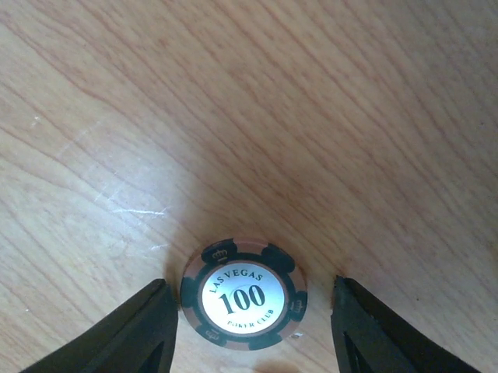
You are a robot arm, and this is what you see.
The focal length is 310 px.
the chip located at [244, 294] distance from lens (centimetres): 9.2
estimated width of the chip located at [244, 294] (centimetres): 3.9
